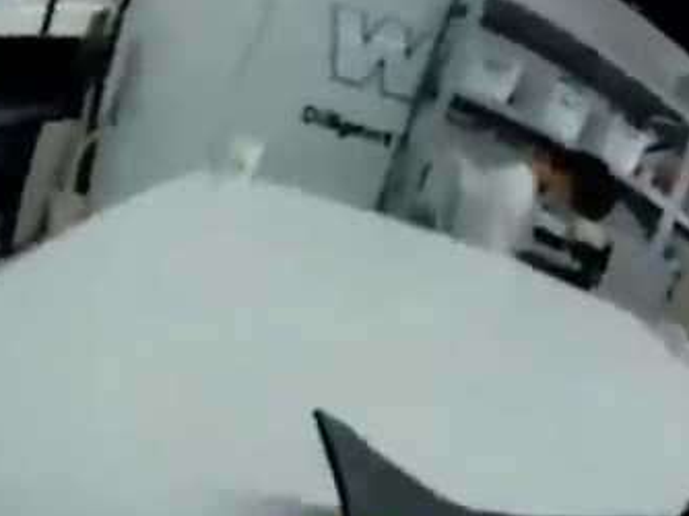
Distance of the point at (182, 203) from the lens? Approx. 2 ft.
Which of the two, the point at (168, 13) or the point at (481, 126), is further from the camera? The point at (481, 126).
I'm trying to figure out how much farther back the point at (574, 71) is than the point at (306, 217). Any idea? Approx. 5 ft.
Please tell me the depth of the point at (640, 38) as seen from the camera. Approx. 7 ft.
